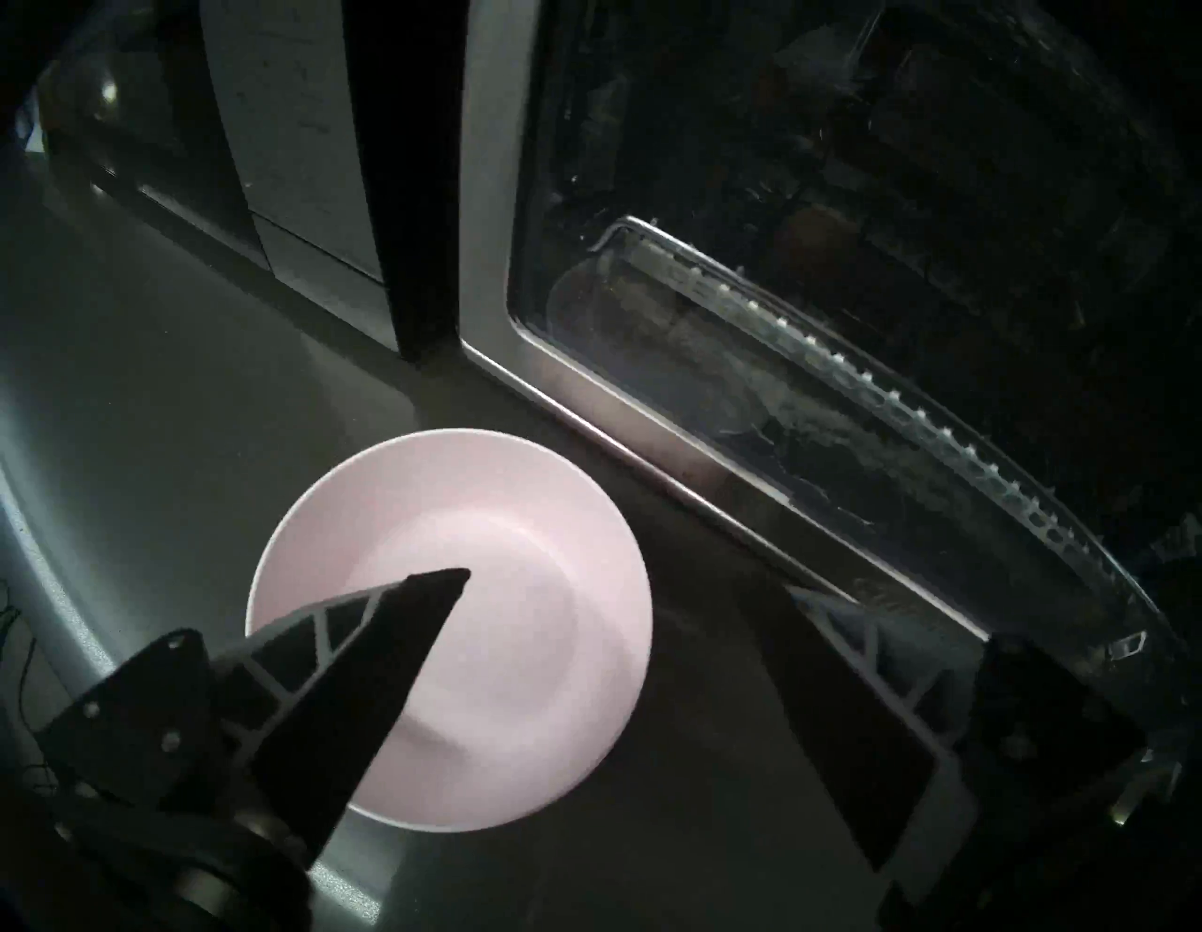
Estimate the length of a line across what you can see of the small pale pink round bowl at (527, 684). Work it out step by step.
Physical span ≈ 11.9 cm
Opposite edges: (361, 452), (565, 792)
Span in the image = √((565 − 361)² + (792 − 452)²) = 397 px
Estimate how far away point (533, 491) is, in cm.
17.1
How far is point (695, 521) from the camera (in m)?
0.211
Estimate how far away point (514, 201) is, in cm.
11.1
